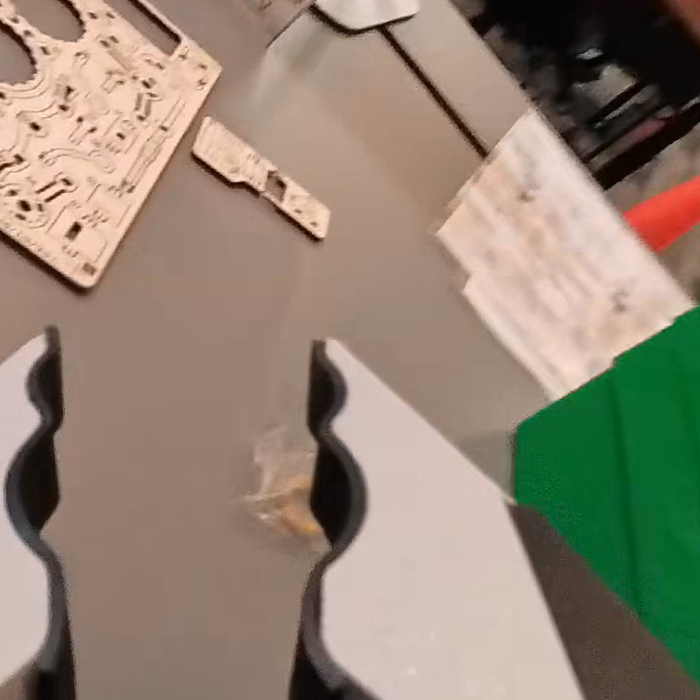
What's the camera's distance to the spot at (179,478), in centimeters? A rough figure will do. 20cm
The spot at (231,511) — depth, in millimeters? 209mm
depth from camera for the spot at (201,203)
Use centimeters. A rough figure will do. 27cm
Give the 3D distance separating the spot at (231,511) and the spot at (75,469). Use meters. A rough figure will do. 0.05m
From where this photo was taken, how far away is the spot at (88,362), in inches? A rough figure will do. 8in
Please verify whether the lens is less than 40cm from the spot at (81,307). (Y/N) Y
